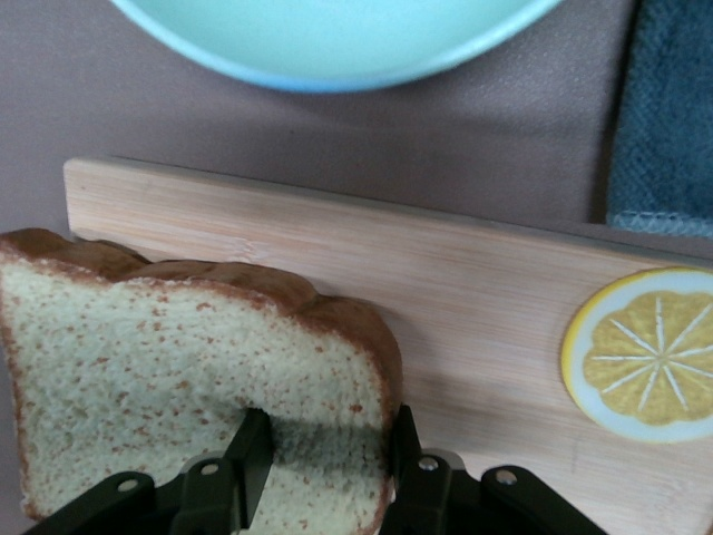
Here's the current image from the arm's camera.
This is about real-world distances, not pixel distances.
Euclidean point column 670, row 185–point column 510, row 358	67 mm
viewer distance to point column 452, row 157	132 mm
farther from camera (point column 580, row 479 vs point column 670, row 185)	point column 580, row 479
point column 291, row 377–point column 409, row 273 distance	49 mm
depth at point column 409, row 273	138 mm
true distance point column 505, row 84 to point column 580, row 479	135 mm
